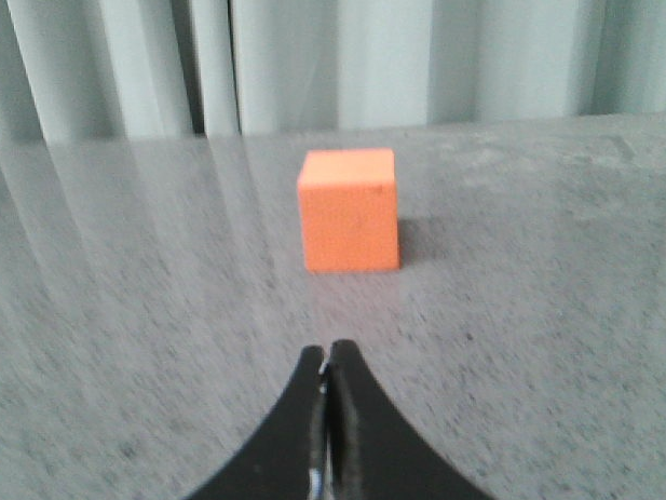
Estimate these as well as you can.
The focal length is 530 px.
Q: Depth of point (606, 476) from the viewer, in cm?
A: 19.7 cm, roughly.
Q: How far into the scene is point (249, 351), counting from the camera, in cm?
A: The camera is 27.5 cm from point (249, 351).
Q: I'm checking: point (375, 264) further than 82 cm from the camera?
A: nope
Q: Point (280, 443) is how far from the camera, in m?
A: Estimated at 0.076 m.
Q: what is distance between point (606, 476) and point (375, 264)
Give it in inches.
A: About 6.8 in.
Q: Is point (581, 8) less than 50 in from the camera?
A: yep
